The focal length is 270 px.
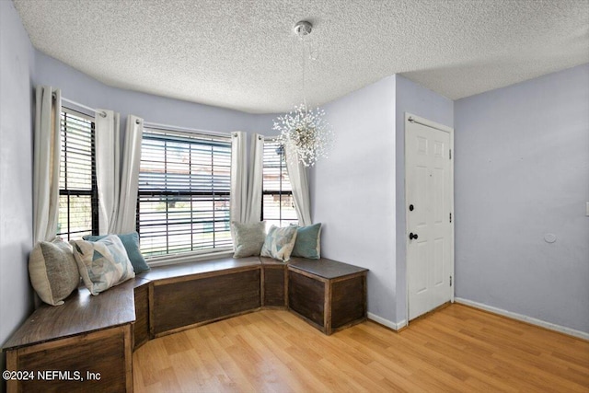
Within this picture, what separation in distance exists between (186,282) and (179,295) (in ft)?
0.48

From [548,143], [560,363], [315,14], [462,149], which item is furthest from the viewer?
[462,149]

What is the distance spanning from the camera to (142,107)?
3.14 meters

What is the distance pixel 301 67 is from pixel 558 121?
2.61 meters

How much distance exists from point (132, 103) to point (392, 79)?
2870mm

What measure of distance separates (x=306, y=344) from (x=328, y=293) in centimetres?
51

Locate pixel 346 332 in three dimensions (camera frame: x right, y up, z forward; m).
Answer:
(0.52, -1.38, 2.72)

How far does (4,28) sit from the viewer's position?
1.57 m

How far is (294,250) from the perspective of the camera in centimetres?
351

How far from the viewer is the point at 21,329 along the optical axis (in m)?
1.62

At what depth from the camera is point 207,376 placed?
81.2 inches

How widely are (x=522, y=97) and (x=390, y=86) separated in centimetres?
150

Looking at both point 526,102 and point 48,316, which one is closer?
point 48,316

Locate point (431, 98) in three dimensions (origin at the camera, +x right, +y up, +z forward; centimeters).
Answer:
(160, 115, 316)

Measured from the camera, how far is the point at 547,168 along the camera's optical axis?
2.74 m

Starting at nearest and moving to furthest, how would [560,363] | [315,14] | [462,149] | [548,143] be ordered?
[315,14], [560,363], [548,143], [462,149]

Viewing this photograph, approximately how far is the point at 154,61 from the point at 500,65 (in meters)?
3.19

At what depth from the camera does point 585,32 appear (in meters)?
2.01

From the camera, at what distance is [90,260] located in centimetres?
223

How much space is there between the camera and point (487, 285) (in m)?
3.18

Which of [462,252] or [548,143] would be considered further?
[462,252]

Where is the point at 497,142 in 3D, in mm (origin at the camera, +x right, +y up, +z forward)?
(2343, 627, 3107)

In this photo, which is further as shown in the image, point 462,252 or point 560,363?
point 462,252
